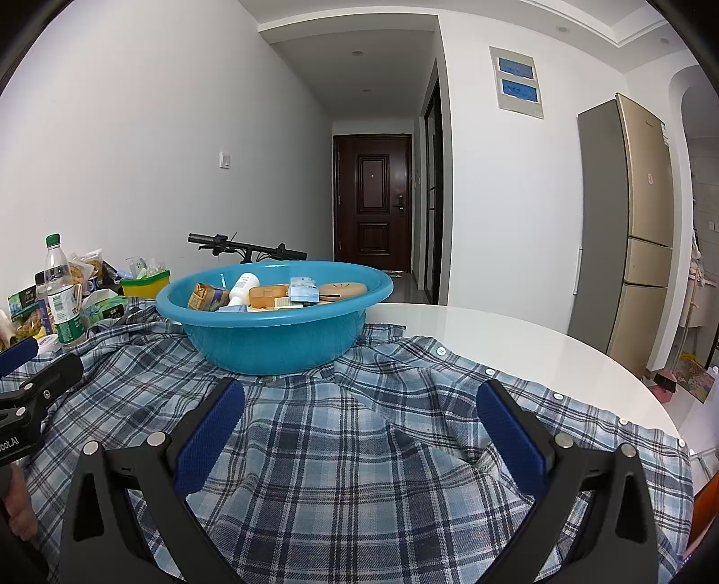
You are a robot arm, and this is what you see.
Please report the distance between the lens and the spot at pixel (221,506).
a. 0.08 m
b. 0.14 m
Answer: b
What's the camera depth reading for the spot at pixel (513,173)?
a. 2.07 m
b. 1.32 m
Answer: b
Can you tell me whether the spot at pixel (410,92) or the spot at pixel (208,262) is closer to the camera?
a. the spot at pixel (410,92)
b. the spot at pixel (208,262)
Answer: b
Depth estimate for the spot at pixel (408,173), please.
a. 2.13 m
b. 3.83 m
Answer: b
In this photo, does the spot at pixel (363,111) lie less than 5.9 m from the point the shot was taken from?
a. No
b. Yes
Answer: b
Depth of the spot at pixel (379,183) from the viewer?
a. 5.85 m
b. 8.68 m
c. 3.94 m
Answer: c
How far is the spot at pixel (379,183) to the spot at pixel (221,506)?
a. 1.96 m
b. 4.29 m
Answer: b
